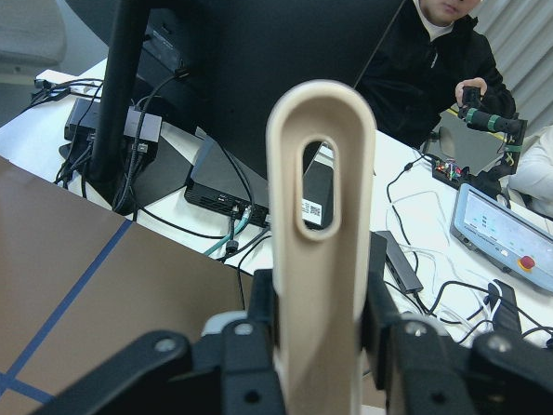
Estimate depth: pixel (223, 152). (in mm) A rough figure will do. Just the number. Answer: 769
Is pixel (479, 189) out past 2000 millimetres from the camera? Yes or no? Answer: no
What's the depth of the desk at (458, 268) in this frame? (in mm) A rough figure will do. Just the number. Answer: 879
What depth would a depth sensor at the camera report for pixel (27, 364)? (in mm) A rough figure will do. Just the number. Answer: 448
